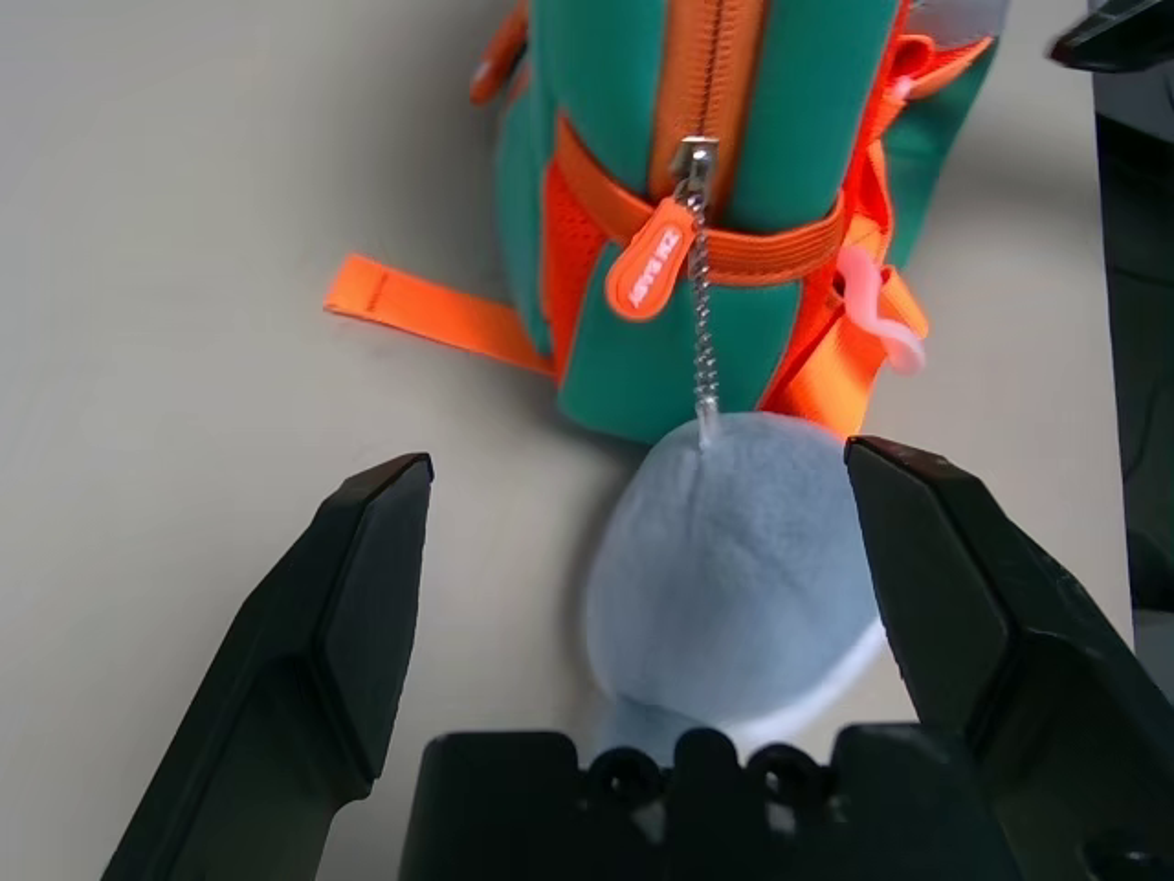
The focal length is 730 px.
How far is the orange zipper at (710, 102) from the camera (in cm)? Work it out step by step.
Actual size ≈ 1.8 cm
Endpoints: (659, 92), (746, 109)
Apparent size = √((746 - 659)² + (109 - 92)²) = 89 px
Distance = focal length × actual size / apparent size = 730 × 1.8 / 89 = 14.8 cm
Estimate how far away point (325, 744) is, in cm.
8.4
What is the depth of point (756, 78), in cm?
14.2
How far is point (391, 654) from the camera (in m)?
0.099
